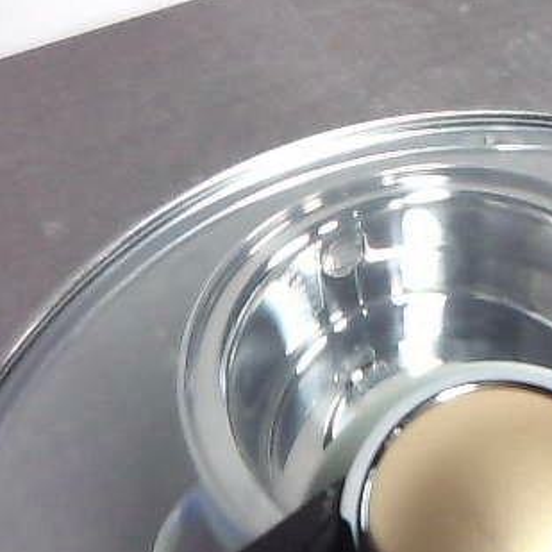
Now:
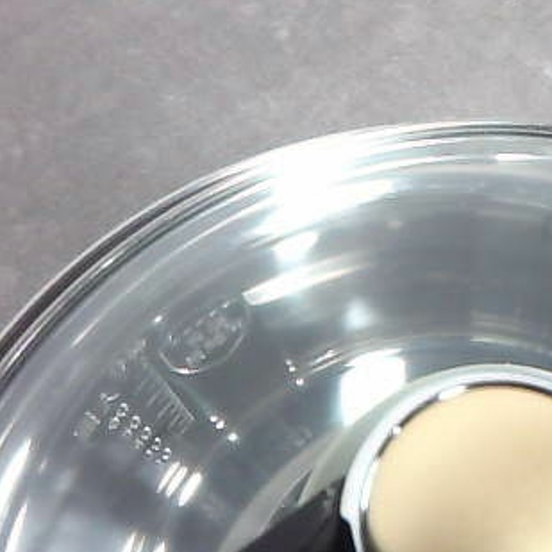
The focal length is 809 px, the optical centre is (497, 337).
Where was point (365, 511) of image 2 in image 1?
moved
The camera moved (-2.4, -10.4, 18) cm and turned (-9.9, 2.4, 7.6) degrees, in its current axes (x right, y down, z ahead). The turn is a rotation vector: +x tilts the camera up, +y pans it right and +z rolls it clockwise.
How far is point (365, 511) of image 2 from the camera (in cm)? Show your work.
In image 1: it moved, so can't triangulate
Depth ≈ 11.0 cm
